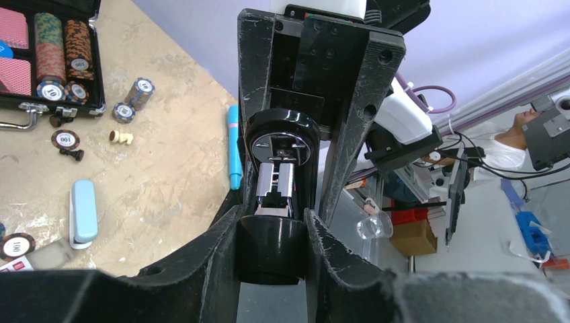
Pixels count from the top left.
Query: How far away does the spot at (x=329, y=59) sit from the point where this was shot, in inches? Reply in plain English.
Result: Seen from the camera, the spot at (x=329, y=59) lies at a depth of 7.1in.
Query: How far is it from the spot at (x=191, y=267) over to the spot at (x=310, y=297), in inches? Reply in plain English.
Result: From the spot at (x=191, y=267) to the spot at (x=310, y=297) it is 2.1in.
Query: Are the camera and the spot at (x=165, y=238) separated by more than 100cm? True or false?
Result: false
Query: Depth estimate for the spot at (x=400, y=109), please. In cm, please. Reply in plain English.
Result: The spot at (x=400, y=109) has a depth from the camera of 40.4cm.
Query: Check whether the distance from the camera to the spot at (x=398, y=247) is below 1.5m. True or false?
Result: false
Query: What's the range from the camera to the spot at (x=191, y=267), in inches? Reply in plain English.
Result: In this image, the depth of the spot at (x=191, y=267) is roughly 3.0in.
